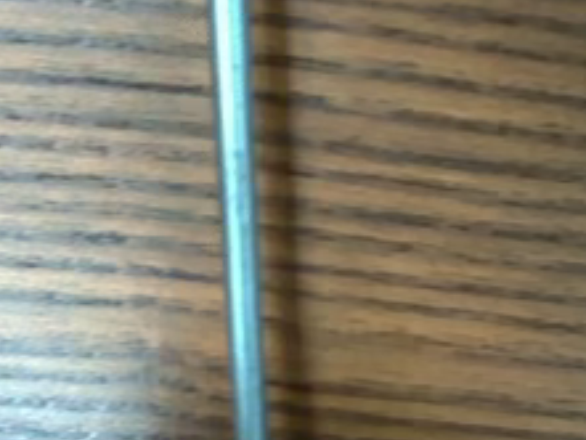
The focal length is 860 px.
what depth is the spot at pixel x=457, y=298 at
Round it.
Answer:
0.08 meters
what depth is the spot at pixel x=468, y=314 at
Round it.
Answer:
0.08 meters
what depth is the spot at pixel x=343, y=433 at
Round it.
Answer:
0.08 meters
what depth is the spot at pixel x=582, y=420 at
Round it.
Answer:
0.08 meters
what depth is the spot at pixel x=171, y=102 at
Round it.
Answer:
0.07 meters
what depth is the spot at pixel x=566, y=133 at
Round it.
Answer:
0.07 meters
